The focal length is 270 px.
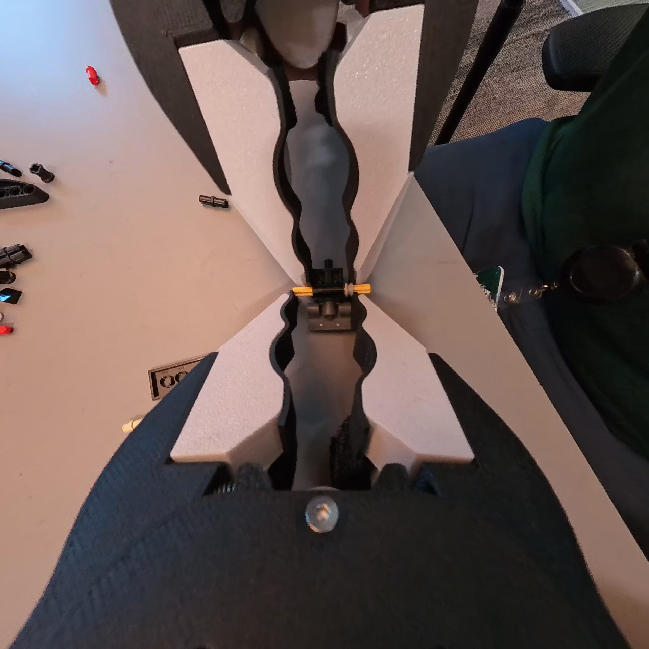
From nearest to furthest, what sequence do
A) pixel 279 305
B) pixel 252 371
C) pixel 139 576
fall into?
pixel 139 576, pixel 252 371, pixel 279 305

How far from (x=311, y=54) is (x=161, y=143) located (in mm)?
129

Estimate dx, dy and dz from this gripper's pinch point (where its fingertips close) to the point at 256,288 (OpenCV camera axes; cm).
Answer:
(-3.9, -0.5, 0.4)

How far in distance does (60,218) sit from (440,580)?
0.778 feet

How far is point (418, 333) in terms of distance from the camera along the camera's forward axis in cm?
15.1

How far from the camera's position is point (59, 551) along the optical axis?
0.129 meters

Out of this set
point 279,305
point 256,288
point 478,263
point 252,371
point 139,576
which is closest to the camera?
point 139,576

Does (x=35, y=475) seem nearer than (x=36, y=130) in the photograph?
Yes

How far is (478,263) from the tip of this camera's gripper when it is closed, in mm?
167

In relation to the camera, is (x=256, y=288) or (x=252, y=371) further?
(x=256, y=288)

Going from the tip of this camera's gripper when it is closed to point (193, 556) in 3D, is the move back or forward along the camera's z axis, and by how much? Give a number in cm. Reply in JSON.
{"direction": "back", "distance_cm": 10.8}

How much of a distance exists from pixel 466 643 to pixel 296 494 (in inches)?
1.20

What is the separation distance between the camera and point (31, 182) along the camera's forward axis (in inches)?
6.60

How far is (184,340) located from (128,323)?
0.108ft

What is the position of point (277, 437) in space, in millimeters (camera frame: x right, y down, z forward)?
(-12, 29, 71)

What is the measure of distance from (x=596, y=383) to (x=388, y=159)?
200 mm

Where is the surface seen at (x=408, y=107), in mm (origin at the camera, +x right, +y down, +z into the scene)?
(26, -68, 85)

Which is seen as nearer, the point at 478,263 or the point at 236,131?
the point at 236,131

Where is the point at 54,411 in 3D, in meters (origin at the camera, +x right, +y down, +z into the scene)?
(-0.140, 0.045, 0.142)

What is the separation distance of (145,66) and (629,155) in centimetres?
22.4

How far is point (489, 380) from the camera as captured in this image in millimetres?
146

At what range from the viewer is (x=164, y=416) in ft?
0.234

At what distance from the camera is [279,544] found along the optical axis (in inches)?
1.79

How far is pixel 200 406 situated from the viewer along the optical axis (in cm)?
7.4

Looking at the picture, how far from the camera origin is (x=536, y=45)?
3.631 ft

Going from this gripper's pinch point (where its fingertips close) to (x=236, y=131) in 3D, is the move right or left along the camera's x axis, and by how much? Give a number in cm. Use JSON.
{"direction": "left", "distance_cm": 2.9}

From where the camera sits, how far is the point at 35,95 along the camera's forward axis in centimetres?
18.0
